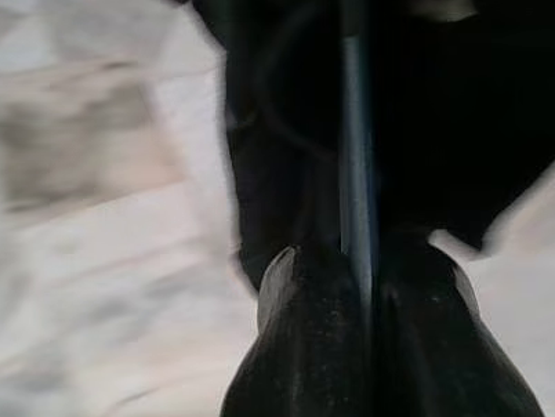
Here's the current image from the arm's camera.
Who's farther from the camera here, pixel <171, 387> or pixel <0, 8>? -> Pixel <0, 8> is further.
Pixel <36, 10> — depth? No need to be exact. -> Roughly 1.12 m.
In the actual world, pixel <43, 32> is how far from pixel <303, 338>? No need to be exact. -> My estimate is 1.17 m.
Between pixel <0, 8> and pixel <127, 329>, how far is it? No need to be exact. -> I'd say 0.72 m.
